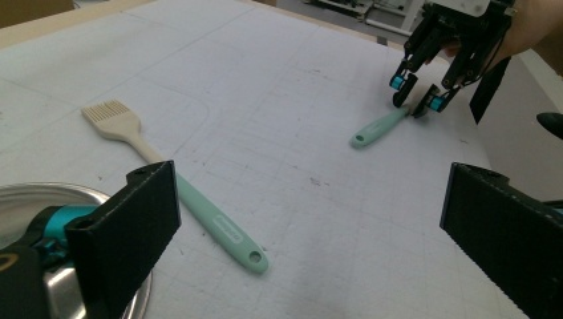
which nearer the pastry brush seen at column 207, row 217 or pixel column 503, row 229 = Pixel column 503, row 229.
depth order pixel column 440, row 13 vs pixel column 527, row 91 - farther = Pixel column 527, row 91.
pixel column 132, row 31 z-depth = 37.7 cm.
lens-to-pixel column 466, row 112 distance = 37.9 cm.
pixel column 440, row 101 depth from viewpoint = 31.6 cm.
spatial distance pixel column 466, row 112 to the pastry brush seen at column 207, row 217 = 36.5 cm.
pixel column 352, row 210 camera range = 22.1 cm.
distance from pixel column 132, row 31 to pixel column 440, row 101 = 39.1 cm.
